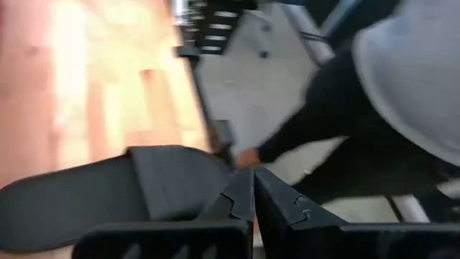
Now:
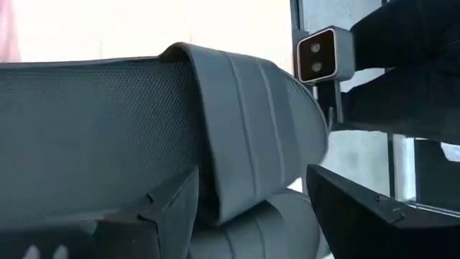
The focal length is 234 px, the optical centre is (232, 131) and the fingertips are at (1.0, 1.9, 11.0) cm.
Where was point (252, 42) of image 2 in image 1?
[175, 136]
